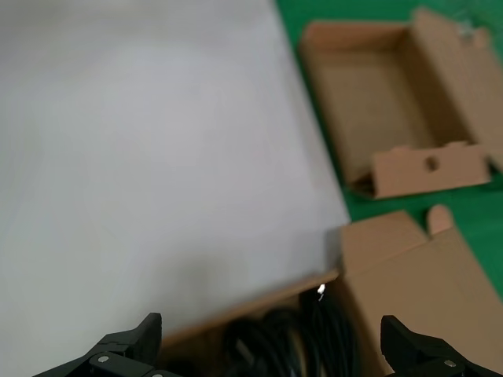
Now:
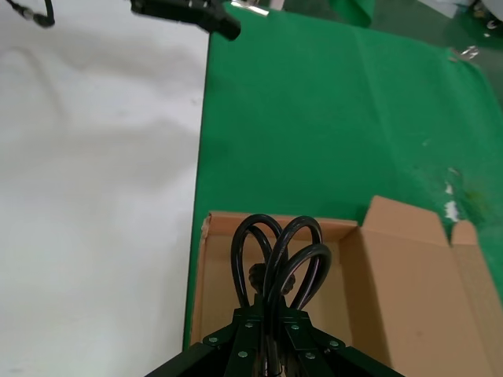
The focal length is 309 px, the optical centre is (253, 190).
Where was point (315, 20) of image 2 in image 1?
out of view
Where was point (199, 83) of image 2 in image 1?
out of view
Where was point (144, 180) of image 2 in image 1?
[239, 20]
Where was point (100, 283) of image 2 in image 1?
[241, 85]
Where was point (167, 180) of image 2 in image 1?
[256, 19]
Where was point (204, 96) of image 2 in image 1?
out of view
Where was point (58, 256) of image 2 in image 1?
[205, 71]
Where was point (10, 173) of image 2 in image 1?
[142, 21]
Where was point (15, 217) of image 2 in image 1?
[162, 50]
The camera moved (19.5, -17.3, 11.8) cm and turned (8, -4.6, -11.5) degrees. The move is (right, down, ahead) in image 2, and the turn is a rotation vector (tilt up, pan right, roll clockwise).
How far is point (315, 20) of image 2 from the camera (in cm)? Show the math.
Same point in image 1: out of view, so can't triangulate
Depth ≈ 61.6 cm
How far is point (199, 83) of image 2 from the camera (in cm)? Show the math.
Same point in image 1: out of view, so can't triangulate
Depth ≈ 46.9 cm
